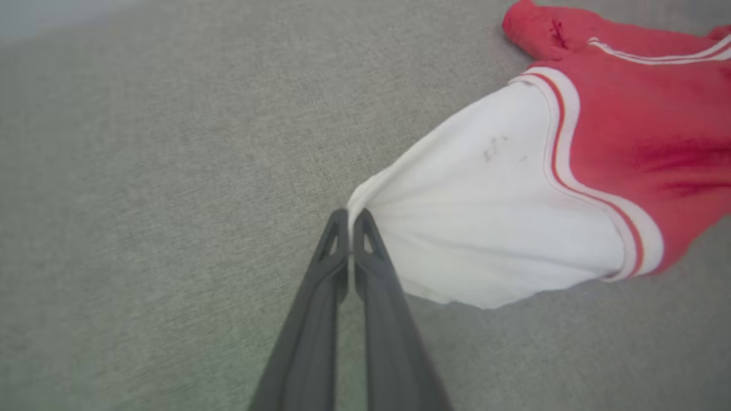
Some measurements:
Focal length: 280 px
How far is the spot at (488,170) from me, looking through this camera, in metres? Answer: 0.143 m.
What's the depth of the spot at (95,204) in this frame, in metres? Answer: 0.151 m.
Tell me how far into the scene the spot at (118,275) sits, measured from the camera. Give it in metres. Answer: 0.136 m.
